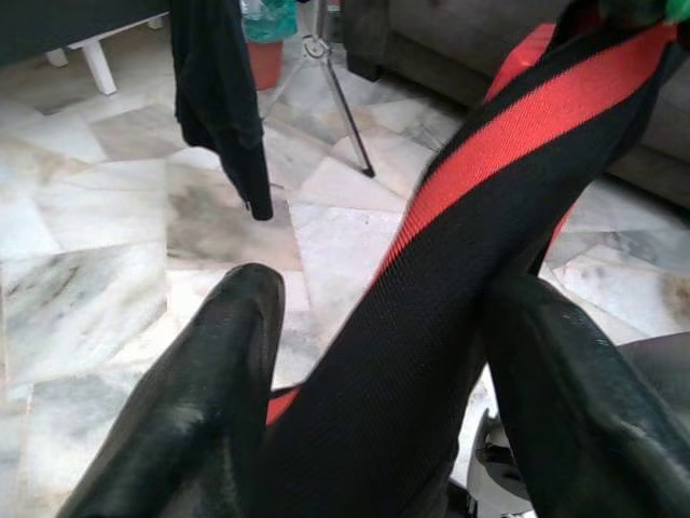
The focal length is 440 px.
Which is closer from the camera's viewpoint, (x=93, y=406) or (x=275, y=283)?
(x=275, y=283)

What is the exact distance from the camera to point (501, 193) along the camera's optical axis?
9.3cm

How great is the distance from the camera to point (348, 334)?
94 mm

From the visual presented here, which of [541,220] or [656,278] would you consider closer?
[541,220]

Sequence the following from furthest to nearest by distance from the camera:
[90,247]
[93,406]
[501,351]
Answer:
[90,247] → [93,406] → [501,351]

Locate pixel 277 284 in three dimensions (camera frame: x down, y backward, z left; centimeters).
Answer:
(0.5, -8.9, 1.5)

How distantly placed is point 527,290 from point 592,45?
0.224 feet

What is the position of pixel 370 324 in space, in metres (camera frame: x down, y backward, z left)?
(0.014, -0.092, -0.004)

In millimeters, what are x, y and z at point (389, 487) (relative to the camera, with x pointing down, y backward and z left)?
(46, -87, -8)

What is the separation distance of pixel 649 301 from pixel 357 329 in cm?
128.0

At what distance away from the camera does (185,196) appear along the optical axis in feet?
3.90

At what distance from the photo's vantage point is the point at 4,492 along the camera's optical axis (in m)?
0.74

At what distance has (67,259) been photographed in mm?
1033

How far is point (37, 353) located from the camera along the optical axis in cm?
89.2

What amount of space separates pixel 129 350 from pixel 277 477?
954 mm

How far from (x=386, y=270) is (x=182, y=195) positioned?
1199 mm

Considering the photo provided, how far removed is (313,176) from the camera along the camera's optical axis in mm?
1293

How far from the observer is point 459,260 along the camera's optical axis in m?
0.09

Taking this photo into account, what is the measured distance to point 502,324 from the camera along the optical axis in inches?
3.21

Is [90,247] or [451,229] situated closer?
[451,229]

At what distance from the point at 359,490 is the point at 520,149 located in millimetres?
78

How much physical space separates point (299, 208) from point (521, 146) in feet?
3.70

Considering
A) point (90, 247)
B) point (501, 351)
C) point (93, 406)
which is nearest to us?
point (501, 351)
